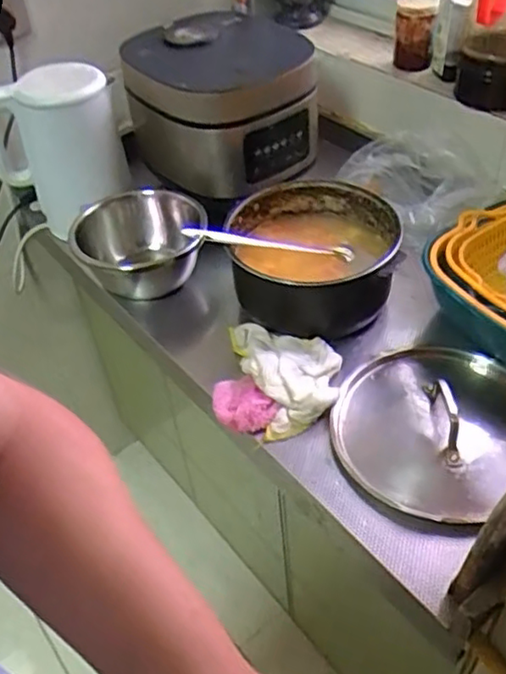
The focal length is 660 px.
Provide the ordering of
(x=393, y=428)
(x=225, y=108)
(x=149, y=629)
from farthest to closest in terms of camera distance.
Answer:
(x=225, y=108), (x=393, y=428), (x=149, y=629)

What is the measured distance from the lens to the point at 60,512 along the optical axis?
38.6 cm

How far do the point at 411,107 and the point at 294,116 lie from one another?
0.198 meters

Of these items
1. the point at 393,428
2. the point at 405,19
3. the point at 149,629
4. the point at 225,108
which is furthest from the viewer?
the point at 405,19

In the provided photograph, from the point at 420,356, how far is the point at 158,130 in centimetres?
57.9

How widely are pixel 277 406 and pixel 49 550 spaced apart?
40.8 centimetres

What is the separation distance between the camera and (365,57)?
3.715 feet

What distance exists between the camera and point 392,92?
1072mm

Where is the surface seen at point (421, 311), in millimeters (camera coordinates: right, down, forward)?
(232, -36, 901)

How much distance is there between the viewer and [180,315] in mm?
1006

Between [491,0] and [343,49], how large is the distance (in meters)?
0.279

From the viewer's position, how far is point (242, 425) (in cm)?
76.4

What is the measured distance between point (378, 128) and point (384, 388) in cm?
51.5

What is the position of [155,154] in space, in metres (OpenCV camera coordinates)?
(-0.164, -0.308, 1.101)

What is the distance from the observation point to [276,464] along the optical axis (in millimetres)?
742

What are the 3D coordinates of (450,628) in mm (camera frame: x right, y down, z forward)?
(179, 264, 596)

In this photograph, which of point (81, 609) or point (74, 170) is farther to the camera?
point (74, 170)

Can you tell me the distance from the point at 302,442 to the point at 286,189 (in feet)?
1.177

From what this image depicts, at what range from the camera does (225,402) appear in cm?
78.3

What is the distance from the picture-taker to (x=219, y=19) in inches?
42.92

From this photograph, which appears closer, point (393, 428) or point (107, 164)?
point (393, 428)

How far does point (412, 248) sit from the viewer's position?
88.6cm

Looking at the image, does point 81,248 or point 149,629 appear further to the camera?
point 81,248
